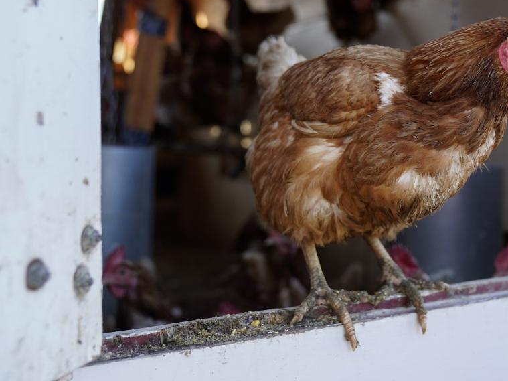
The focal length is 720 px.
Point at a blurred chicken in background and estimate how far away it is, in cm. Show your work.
Pixel: (136, 292)
Edge pixels: (109, 254), (160, 324)
Size in the image = sqrt((160 - 109)**2 + (324 - 254)**2) = 87 px
Physical size ~ 15.0 cm
Depth = focal length * physical size / size in the image = 720 * 15.0 / 87 = 124.1 cm
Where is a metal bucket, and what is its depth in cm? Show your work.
Pixel: (127, 204)
Edge pixels: (114, 314), (131, 146)
Size in the image = sqrt((131 - 114)**2 + (314 - 146)**2) = 169 px
Physical size ~ 34.0 cm
Depth = focal length * physical size / size in the image = 720 * 34.0 / 169 = 144.9 cm
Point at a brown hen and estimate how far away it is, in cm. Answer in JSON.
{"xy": [391, 134], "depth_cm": 76.0}
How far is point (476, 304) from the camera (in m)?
0.807
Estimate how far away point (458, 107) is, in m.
0.759
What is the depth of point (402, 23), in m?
2.013
